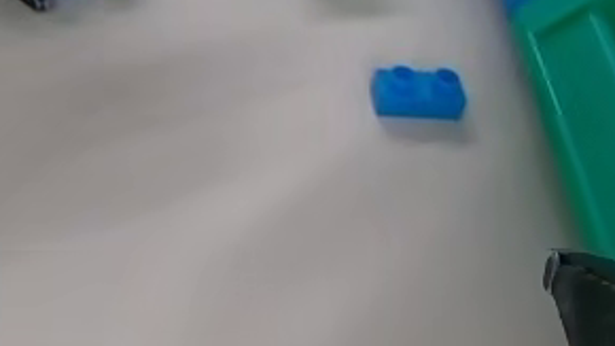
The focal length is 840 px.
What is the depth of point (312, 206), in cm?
26.7
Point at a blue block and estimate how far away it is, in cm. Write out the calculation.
Position in the image: (401, 90)
Edge pixels: (371, 90), (464, 95)
Size in pixels = sqrt((464 - 371)**2 + (95 - 90)**2) = 93 px
Real size ~ 3.3 cm
Depth = focal length * real size / size in pixels = 840 * 3.3 / 93 = 29.8 cm
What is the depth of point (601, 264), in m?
0.096
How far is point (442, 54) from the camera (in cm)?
32.1
